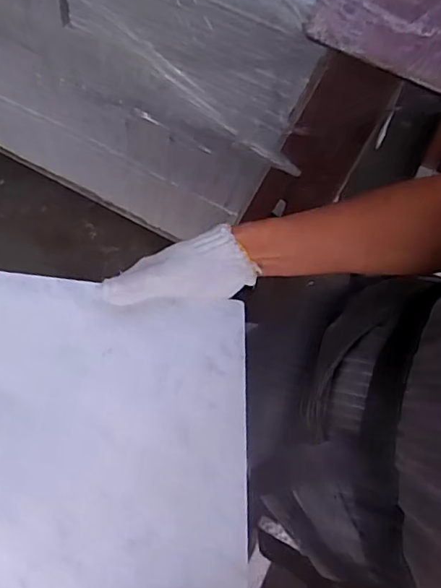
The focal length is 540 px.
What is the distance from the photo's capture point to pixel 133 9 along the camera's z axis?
59.4 cm

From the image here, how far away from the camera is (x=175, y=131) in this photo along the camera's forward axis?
0.788 m

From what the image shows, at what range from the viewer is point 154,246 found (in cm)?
135.9

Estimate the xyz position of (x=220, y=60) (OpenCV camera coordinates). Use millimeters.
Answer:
(-2, -260, 601)

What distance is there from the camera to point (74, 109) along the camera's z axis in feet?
2.827

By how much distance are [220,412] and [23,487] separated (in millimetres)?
171

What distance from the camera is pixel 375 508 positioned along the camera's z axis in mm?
410

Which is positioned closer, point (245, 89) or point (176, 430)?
point (176, 430)

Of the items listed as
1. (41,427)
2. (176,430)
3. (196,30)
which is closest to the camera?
(41,427)

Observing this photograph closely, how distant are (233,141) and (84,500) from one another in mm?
505

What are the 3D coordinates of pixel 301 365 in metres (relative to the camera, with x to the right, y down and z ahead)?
(0.090, 0.081, 0.627)

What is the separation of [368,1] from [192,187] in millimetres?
532

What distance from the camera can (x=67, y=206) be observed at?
1.483 m

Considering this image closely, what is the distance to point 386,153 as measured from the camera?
4.031ft

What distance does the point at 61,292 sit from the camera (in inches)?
17.52

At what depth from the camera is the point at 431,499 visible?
0.329m

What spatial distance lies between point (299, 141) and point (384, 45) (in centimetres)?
22.2

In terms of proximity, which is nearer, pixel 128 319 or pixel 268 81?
pixel 128 319

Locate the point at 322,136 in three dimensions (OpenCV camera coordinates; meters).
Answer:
(0.115, -0.184, 0.641)

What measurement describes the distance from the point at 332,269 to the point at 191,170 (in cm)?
48.3

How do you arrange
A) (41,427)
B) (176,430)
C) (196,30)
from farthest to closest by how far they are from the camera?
(196,30) → (176,430) → (41,427)

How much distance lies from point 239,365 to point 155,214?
75.5 cm
